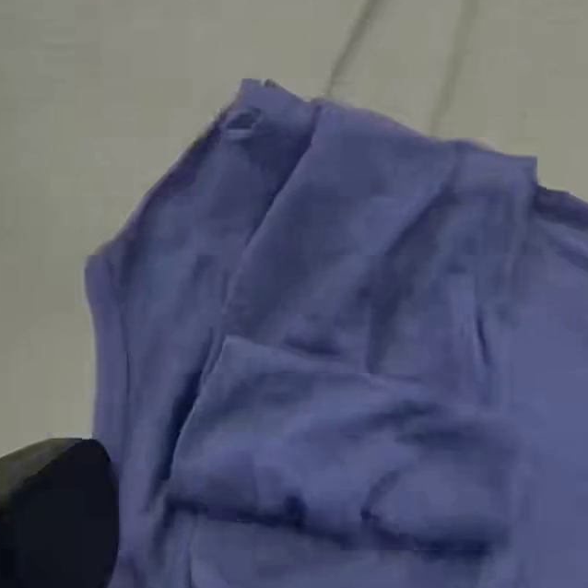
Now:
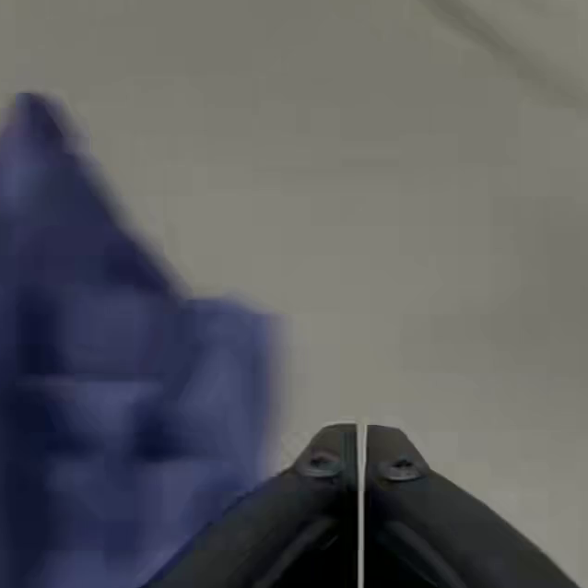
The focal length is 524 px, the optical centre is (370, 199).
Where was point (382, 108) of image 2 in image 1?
out of view
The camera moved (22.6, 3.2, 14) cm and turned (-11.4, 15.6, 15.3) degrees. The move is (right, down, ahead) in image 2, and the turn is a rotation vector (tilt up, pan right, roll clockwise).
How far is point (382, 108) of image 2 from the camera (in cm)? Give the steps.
Match in image 1: out of view, so can't triangulate
Depth by eye: about 24.2 cm
